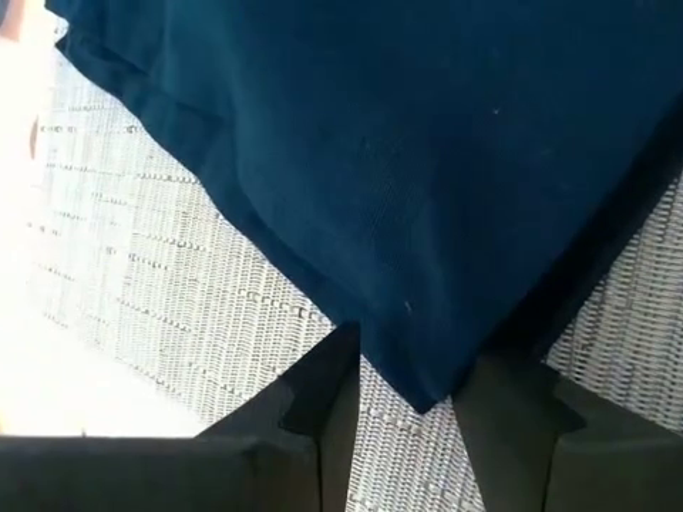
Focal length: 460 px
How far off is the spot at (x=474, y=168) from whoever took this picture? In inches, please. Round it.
4 in.
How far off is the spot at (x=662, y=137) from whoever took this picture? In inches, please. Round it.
3 in.
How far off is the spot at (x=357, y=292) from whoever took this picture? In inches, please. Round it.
5 in.
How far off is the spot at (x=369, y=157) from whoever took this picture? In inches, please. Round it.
4 in.
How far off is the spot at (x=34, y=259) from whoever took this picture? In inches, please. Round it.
11 in.
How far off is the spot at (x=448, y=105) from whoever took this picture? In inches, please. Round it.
4 in.
